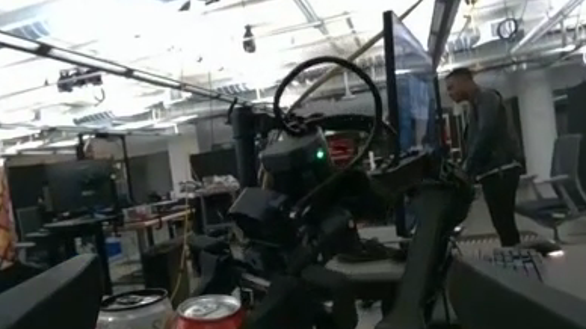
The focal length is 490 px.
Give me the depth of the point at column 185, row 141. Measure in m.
5.258
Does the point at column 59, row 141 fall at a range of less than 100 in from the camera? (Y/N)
N
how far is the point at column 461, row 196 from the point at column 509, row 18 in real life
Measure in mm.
5211
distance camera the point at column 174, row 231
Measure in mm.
4982
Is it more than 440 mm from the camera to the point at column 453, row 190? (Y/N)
Y
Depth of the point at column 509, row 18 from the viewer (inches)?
209.2
